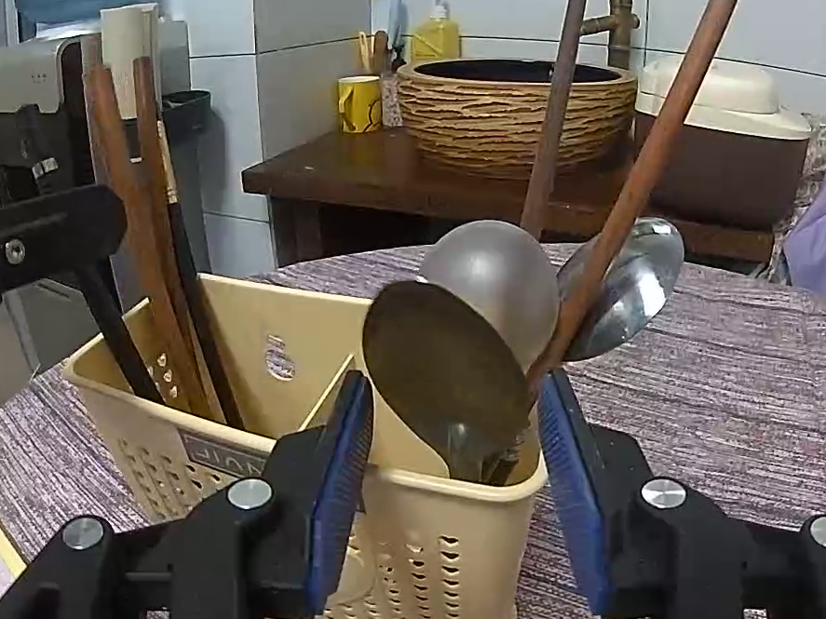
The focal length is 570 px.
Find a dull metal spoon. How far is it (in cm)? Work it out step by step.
Position in the image: (445, 357)
Edge pixels: (375, 297), (513, 443)
Apparent span = √((513 - 375)² + (443 - 297)²) = 201 px
Real span ≈ 4.8 cm
Depth = focal length × real span / apparent span = 570 × 4.8 / 201 = 13.6 cm
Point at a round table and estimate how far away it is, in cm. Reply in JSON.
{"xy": [780, 478], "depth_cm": 28.0}
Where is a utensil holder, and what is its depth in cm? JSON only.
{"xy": [417, 581], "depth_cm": 13.5}
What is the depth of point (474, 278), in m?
0.136
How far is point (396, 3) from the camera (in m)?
1.119
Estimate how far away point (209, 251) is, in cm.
106.2
